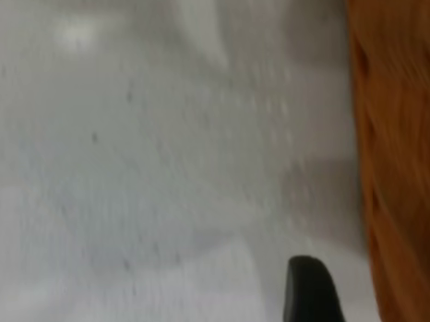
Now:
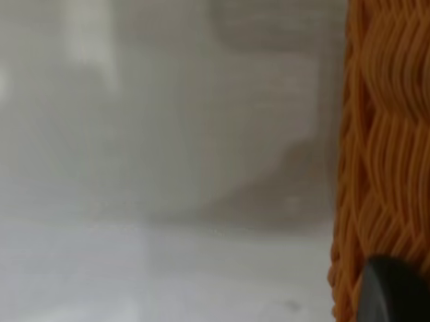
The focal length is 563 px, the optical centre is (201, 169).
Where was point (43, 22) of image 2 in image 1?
out of view
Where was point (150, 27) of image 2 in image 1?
out of view
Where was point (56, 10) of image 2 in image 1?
out of view
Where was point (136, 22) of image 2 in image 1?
out of view
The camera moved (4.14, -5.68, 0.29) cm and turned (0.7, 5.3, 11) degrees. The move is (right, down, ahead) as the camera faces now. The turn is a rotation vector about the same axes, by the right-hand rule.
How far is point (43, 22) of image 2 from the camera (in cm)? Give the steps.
In image 1: out of view, so can't triangulate
Depth by eye ~ 16.2 cm
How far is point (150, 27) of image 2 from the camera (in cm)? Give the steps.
In image 1: out of view, so can't triangulate
Depth by eye ~ 17.5 cm
